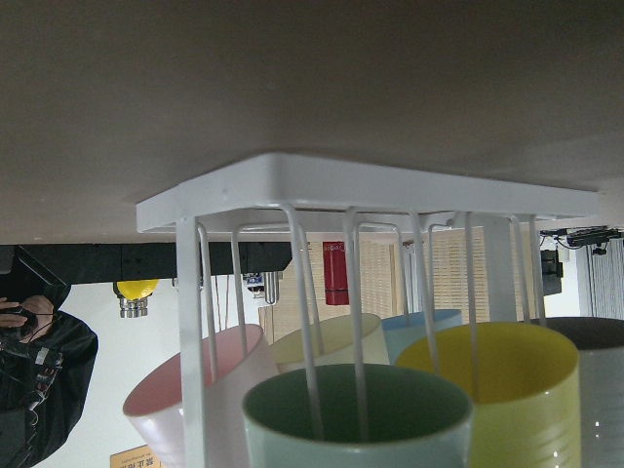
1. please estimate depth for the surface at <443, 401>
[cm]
~15.8 centimetres
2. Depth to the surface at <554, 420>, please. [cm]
~16.4 centimetres
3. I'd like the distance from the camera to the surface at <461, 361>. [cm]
~22.5 centimetres
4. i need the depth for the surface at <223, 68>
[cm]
~7.4 centimetres
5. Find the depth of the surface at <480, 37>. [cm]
~6.7 centimetres
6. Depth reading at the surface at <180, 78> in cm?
~7.6 centimetres
